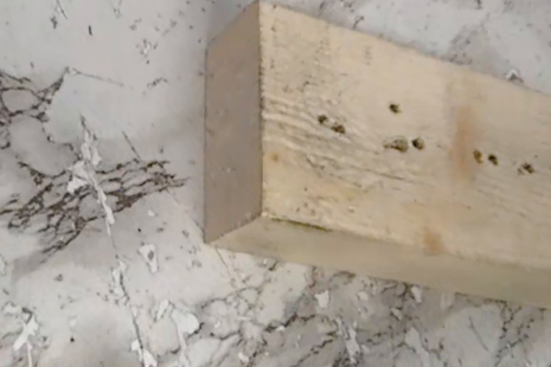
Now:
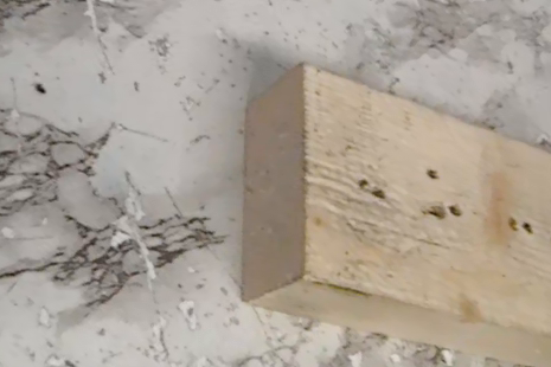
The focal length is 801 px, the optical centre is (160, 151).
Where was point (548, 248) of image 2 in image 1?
[514, 179]
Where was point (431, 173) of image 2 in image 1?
[393, 107]
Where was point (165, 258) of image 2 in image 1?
[123, 203]
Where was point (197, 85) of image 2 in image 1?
[153, 28]
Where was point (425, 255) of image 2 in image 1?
[388, 189]
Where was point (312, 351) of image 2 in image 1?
[277, 291]
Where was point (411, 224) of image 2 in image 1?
[373, 158]
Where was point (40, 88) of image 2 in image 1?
out of view
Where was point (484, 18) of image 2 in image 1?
out of view
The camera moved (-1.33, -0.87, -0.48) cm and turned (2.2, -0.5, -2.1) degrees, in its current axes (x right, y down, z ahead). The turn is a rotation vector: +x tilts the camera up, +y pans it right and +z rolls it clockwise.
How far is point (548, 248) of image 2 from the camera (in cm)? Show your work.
Same point in image 1: (514, 179)
Lens distortion: small, but non-square pixels can throw off triangulation
Depth: about 32.7 cm
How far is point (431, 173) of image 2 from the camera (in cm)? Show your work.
Same point in image 1: (393, 107)
Lens distortion: small
Without the rotation = (393, 107) rotated by (-2.2, 0.5, 2.1) degrees = (401, 146)
Disparity in x = 401 - 431 = -30 px
Pixels from centre = 401 - 160 = 241 px
Depth = (focal length * move right - pixels from centre * move ahead) / disparity = (801 * (-1.33) - 241 * (-0.48)) / (-30) = (-1065.33 - (-115.68)) / (-30) = -949.65 / (-30) = 31.7 cm
